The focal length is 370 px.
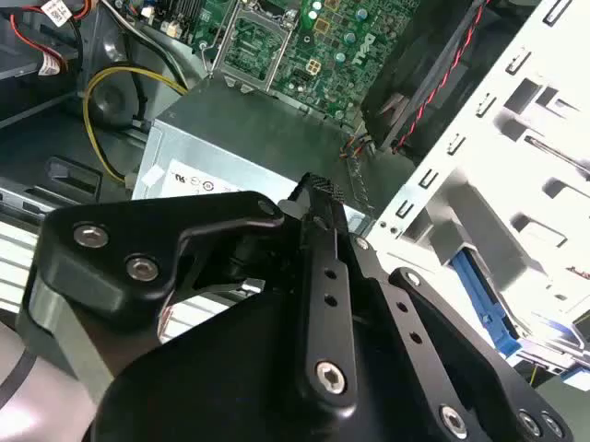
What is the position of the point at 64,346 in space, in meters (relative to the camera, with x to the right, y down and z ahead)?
(-0.045, 0.025, 0.070)

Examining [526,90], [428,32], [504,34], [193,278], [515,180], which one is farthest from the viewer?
[515,180]

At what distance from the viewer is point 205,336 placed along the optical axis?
0.070 m

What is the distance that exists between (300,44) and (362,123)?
8.6 centimetres

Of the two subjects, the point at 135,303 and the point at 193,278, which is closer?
the point at 135,303

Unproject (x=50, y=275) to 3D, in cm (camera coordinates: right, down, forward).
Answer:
(-4.6, 1.1, 6.8)

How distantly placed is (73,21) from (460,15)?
0.270 metres

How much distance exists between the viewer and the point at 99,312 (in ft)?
0.221

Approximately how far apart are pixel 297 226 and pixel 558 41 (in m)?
0.331

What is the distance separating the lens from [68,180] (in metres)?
0.230

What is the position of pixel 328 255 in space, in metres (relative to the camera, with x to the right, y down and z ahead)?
(0.010, 0.010, 0.102)

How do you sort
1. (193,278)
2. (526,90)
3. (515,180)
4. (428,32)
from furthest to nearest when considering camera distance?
1. (515,180)
2. (526,90)
3. (428,32)
4. (193,278)

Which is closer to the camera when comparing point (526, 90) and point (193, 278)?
point (193, 278)

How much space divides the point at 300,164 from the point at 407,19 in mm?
159

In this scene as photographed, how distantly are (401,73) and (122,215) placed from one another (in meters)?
0.203

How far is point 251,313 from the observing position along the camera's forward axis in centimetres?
8.1

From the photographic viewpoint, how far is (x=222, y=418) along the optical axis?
0.057 m

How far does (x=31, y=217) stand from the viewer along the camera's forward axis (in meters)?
0.228

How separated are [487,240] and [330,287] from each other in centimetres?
27.5

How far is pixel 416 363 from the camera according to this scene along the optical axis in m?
0.074

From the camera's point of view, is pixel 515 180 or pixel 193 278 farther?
pixel 515 180

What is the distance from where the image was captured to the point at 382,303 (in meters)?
0.093

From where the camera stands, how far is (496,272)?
0.931ft
